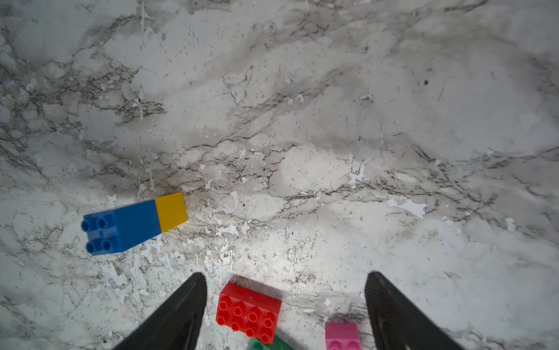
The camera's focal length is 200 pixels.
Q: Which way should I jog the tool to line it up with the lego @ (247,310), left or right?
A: Left
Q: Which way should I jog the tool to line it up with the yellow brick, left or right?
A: Left
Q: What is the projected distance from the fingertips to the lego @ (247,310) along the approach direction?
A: About 5.8 cm
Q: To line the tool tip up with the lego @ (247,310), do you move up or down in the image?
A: Down
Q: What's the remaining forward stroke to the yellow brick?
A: About 10.6 cm
